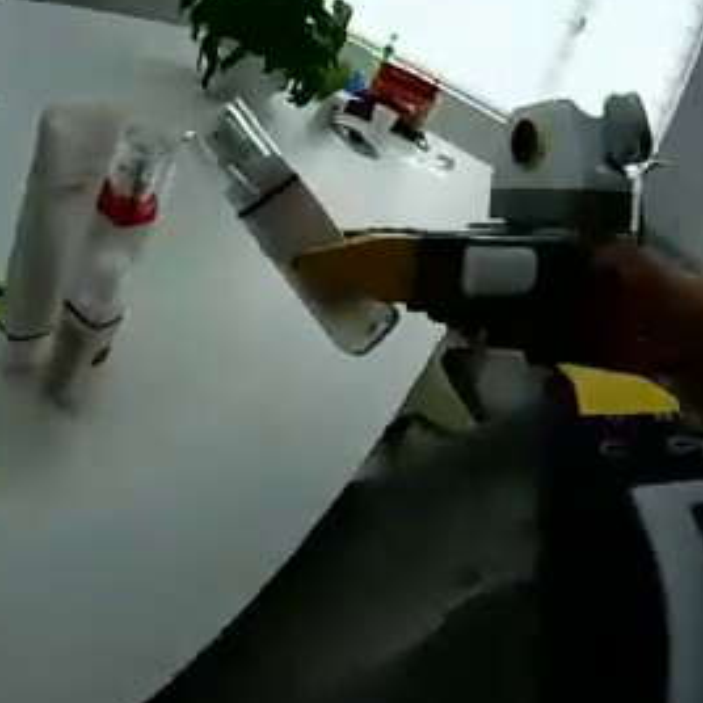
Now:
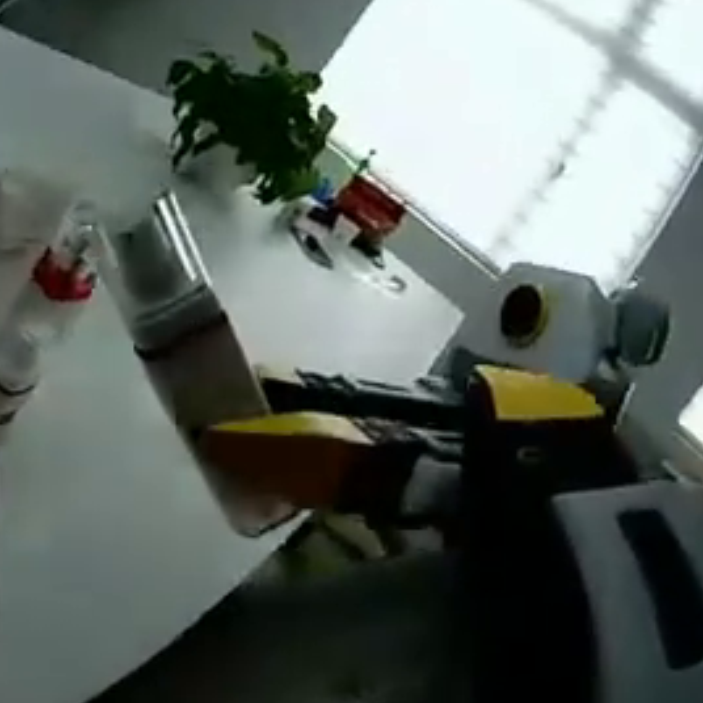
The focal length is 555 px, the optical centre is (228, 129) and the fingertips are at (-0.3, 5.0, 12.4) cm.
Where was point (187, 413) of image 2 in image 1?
[286, 250]
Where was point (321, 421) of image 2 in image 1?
[388, 235]
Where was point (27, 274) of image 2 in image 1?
[92, 207]
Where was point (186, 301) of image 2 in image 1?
[268, 164]
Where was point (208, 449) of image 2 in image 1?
[306, 274]
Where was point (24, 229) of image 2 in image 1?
[82, 162]
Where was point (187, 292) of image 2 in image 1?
[267, 160]
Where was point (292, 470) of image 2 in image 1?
[373, 273]
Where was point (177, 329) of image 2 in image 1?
[266, 185]
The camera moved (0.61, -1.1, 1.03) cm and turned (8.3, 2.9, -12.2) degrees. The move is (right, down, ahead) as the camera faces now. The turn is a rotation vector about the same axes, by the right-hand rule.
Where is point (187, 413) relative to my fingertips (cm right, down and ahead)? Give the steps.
Match in image 1: (286, 250)
Lens distortion: too large to triangulate
Depth ≈ 14.4 cm
Right of the camera ≈ -1.2 cm
Down from the camera ≈ 8.1 cm
From the fingertips = (right, down, depth) − fingertips = (-1.2, 8.1, 14.4) − (-0.3, 5.0, 12.4) = (-0.9, 3.1, 2.0) cm
Between the fingers? no
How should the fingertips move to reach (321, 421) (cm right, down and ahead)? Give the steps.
Match in image 1: (388, 235)
Lens distortion: too large to triangulate
Depth ≈ 14.4 cm
Right of the camera ≈ 2.7 cm
Down from the camera ≈ 8.5 cm
From the fingertips = (right, down, depth) − fingertips = (2.7, 8.5, 14.4) − (-0.3, 5.0, 12.4) = (3.0, 3.5, 2.0) cm
Between the fingers? no
